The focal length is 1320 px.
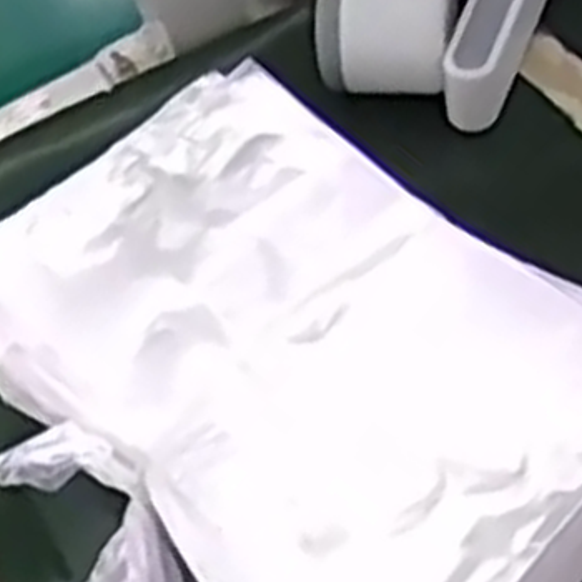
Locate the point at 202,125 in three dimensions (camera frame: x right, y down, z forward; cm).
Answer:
(-3.4, -6.5, 51.8)

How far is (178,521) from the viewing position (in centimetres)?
43.7

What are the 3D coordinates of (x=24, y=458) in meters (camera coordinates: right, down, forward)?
(-0.084, 0.052, 0.438)

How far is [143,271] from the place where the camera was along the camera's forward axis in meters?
0.49

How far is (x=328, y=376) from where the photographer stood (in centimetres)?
44.0

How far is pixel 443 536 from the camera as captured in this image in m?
0.41

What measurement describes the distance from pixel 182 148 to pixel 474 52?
12.8 cm

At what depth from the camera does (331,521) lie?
0.42 metres

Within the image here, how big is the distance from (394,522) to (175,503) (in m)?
0.07

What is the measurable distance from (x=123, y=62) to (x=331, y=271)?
0.689 ft

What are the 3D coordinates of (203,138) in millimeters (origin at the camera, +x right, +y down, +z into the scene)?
(-34, -59, 516)

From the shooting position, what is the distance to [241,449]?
429 millimetres

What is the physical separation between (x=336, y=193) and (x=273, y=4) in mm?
186

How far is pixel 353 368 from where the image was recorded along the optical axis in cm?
44.1

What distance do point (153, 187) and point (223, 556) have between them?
151 millimetres

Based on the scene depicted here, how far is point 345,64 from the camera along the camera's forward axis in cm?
56.4

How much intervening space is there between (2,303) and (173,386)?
0.07 metres

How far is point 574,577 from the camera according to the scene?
1.371 ft
